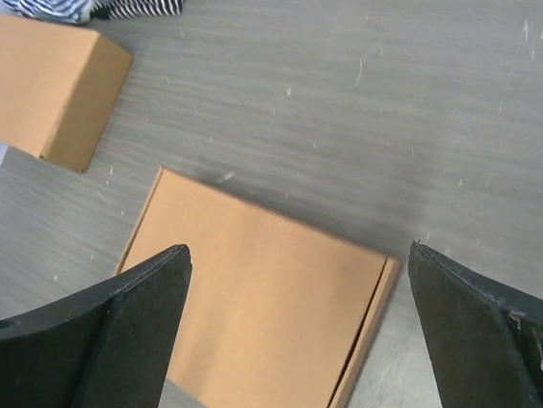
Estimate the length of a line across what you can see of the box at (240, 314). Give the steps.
Real size ≈ 18.1 cm
Edge pixels: (205, 406), (279, 215)
Apparent size = √((279 - 205)² + (406 - 215)²) = 205 px
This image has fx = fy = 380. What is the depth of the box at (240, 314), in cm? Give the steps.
Depth = focal length × real size / apparent size = 380 × 18.1 / 205 = 33.6 cm
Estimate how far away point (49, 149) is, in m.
0.482
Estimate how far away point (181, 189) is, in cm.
39.0
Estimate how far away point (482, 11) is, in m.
0.377
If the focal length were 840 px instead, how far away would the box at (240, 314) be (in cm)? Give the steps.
Depth = focal length × real size / apparent size = 840 × 18.1 / 205 = 74.2 cm
